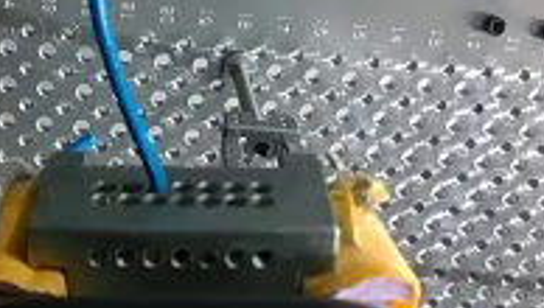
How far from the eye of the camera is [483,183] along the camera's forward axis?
48.2 centimetres

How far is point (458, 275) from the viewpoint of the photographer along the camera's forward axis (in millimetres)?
503

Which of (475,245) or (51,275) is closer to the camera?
(51,275)

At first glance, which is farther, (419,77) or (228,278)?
(419,77)

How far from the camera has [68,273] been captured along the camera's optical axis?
0.381 feet

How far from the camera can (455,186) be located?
1.577 feet

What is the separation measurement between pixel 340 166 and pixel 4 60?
0.623 ft

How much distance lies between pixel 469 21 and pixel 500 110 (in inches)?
2.12

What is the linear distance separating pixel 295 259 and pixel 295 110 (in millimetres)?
338

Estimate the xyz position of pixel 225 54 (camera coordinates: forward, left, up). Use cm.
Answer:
(43.7, 2.4, 5.2)

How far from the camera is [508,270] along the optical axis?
19.89 inches

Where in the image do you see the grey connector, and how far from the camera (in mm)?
(178, 203), 120 mm

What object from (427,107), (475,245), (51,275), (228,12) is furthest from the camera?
(475,245)

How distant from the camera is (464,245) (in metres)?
0.49

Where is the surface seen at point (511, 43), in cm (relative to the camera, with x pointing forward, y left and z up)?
(45.4, -12.3, 5.7)

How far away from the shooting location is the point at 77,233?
11.3 centimetres

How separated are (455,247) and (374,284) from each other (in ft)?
1.28

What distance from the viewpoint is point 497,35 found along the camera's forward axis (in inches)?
17.68
